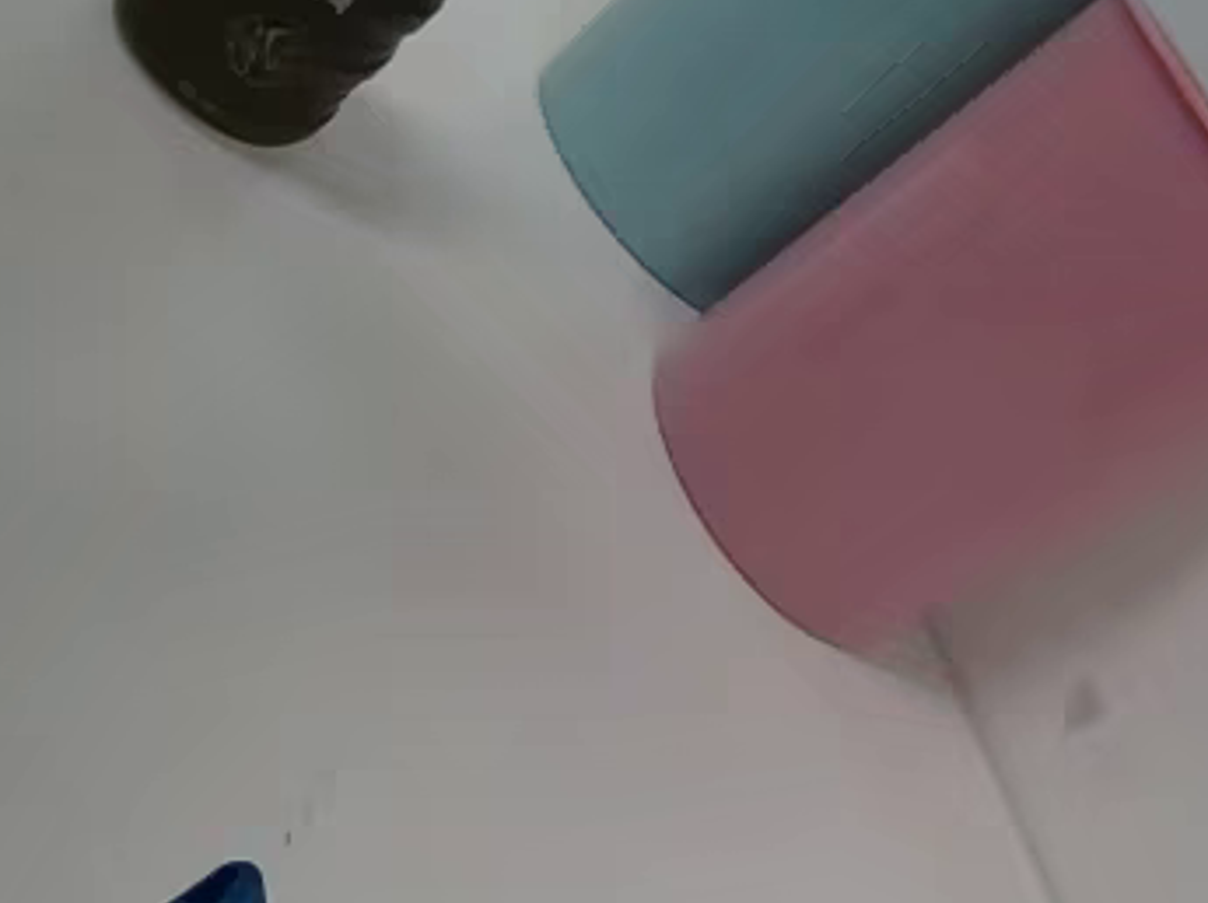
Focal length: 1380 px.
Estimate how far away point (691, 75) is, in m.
0.552
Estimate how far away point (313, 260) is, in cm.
40.3
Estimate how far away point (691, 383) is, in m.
0.518
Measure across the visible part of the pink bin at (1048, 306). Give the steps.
True span ~ 14.7 cm
Edges: (873, 186), (1099, 524)
Apparent span = sqrt((1099 - 873)**2 + (524 - 186)**2) = 407 px
